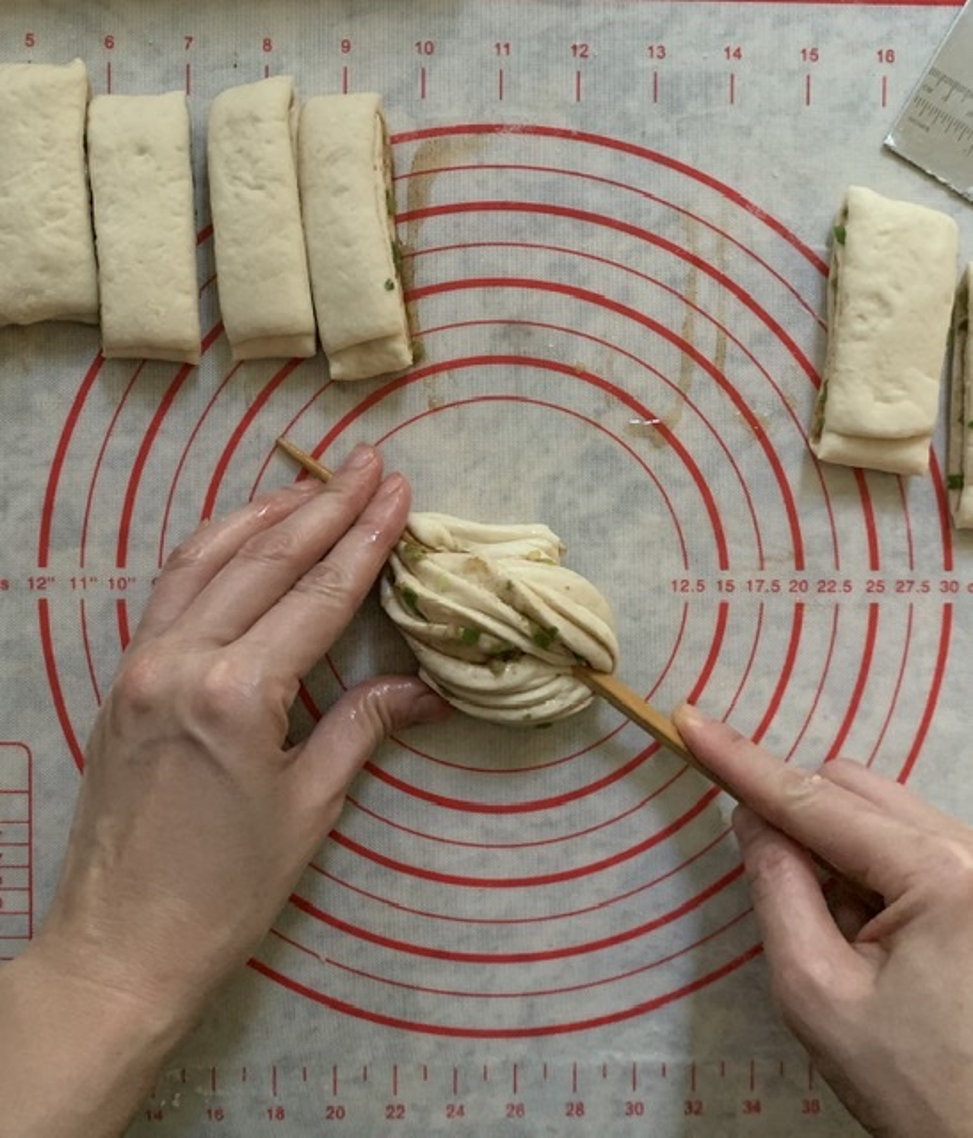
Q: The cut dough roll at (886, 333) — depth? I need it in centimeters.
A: 52
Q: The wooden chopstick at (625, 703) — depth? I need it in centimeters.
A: 52
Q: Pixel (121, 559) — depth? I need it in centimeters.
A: 54
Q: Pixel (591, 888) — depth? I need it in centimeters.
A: 54
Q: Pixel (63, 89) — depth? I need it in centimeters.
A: 52
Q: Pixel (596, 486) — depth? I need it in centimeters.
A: 54
